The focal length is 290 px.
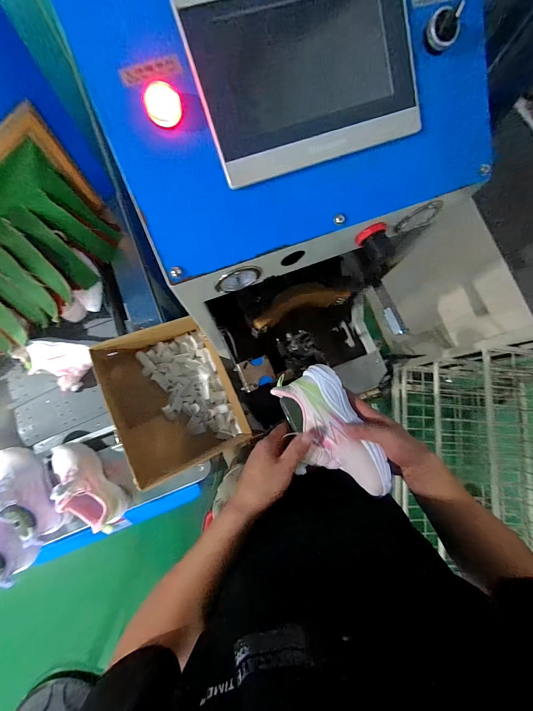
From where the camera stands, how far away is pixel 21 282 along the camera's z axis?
0.665 m

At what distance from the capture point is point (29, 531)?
592 mm

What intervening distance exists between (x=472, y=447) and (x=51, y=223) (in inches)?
63.76

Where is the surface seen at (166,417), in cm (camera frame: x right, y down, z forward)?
(-24.7, 15.2, 70.9)

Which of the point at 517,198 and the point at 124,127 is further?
the point at 517,198

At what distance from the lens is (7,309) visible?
26.51 inches

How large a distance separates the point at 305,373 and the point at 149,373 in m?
0.428

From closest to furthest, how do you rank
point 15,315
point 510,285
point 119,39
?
point 119,39 < point 15,315 < point 510,285

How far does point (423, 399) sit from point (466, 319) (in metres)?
0.419

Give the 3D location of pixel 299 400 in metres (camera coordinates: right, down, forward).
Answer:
(0.050, 0.069, 0.440)

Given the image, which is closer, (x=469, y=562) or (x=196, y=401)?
(x=469, y=562)

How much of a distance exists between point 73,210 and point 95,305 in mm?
222

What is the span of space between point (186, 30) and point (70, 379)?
0.748 meters

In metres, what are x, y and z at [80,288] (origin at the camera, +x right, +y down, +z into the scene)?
(-0.455, -0.163, 0.706)

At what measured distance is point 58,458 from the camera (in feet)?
2.142

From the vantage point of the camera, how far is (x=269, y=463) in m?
0.391

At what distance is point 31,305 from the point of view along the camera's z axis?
69.7 cm

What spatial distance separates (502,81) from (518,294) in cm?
49.0

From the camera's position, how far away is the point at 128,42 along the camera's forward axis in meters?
0.233

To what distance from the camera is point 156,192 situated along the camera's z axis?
10.37 inches

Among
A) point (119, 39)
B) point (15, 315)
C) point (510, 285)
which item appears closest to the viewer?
point (119, 39)

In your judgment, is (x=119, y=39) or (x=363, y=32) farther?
(x=363, y=32)

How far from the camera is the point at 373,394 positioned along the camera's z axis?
1.469 metres
